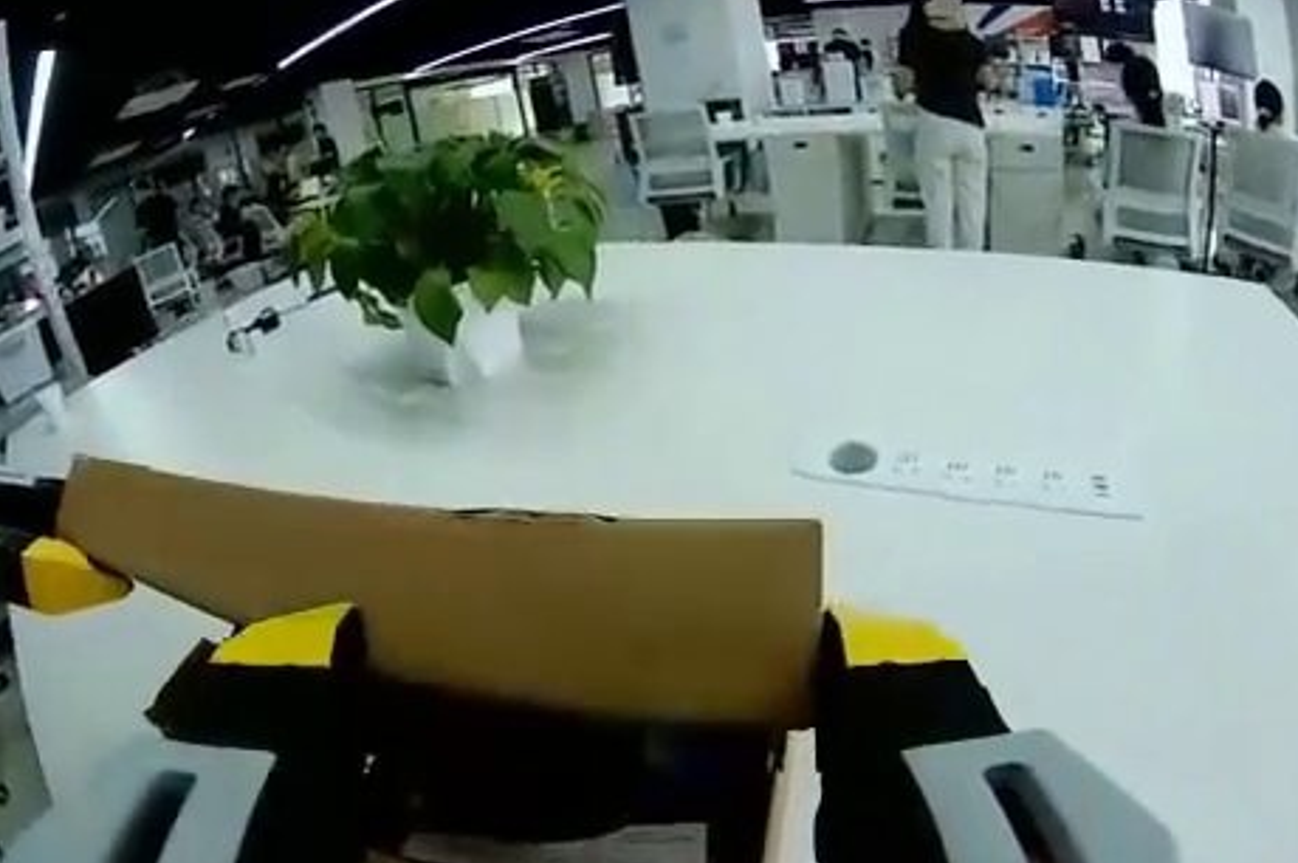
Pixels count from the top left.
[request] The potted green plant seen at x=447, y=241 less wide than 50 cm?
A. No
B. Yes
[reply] B
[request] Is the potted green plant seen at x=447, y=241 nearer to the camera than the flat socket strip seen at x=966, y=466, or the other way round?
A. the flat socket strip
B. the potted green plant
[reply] A
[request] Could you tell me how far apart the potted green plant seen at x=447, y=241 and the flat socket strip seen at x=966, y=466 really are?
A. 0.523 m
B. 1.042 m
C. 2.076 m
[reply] A
